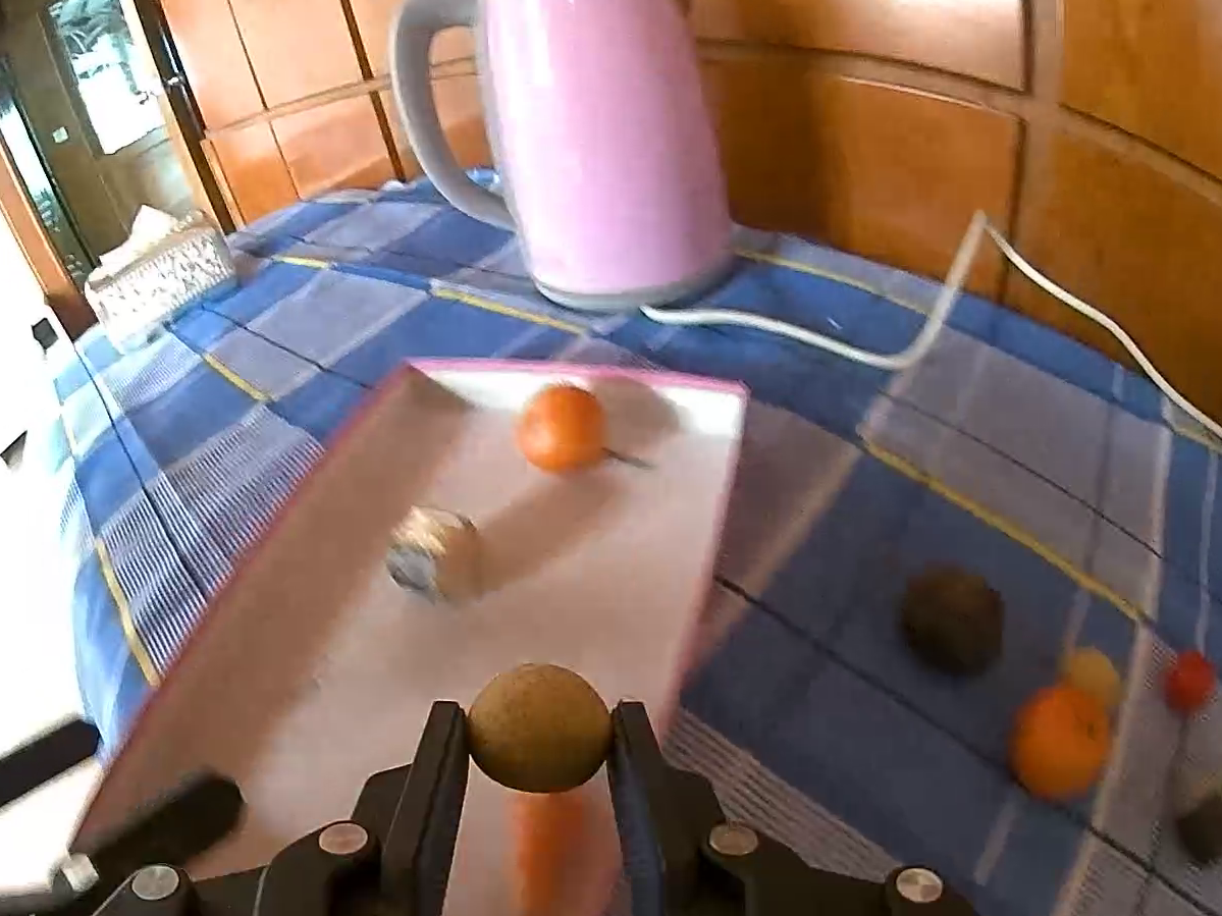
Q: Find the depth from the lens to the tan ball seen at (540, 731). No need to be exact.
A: It's roughly 11cm from the lens.
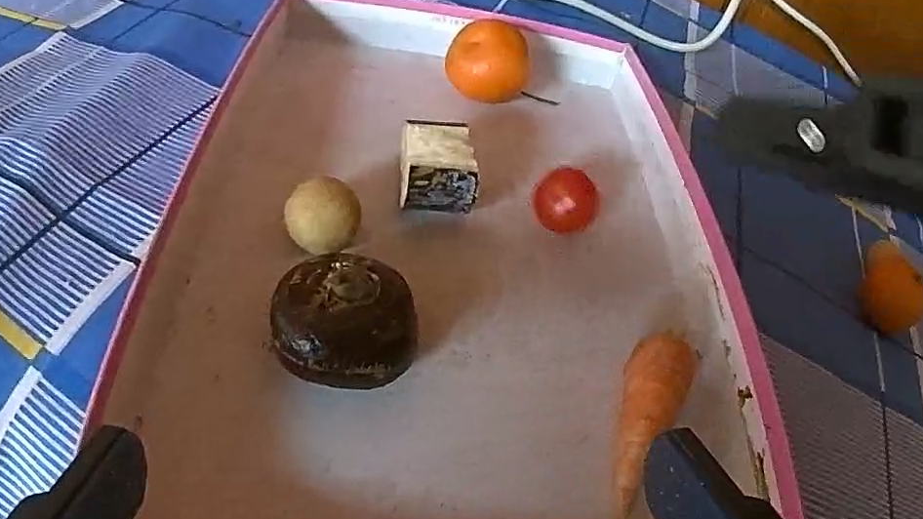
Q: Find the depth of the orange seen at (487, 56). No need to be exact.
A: It's roughly 25cm from the lens.
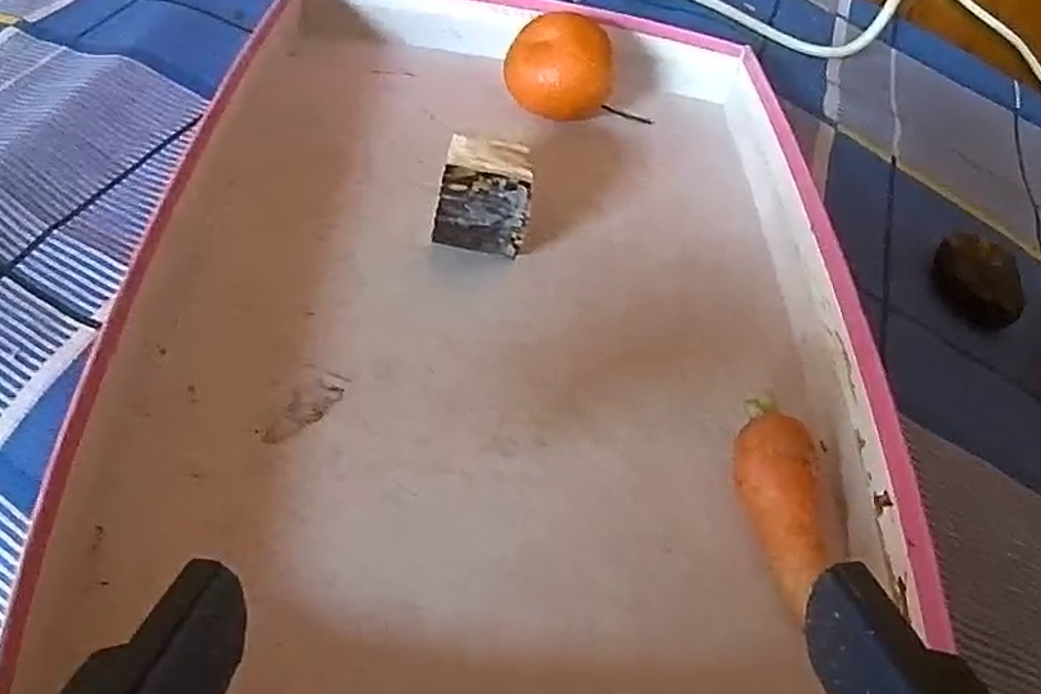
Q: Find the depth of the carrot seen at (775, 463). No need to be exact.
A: It's roughly 18cm from the lens.
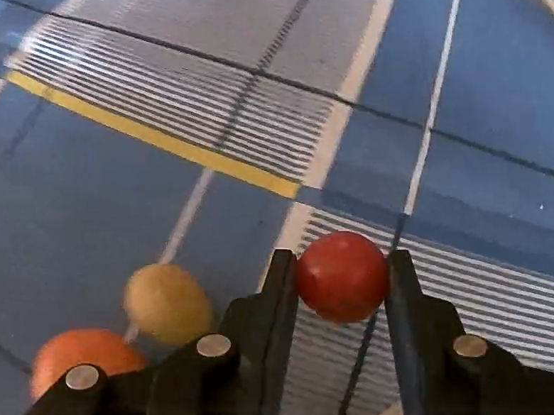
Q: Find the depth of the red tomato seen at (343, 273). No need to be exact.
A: It's roughly 10cm from the lens.
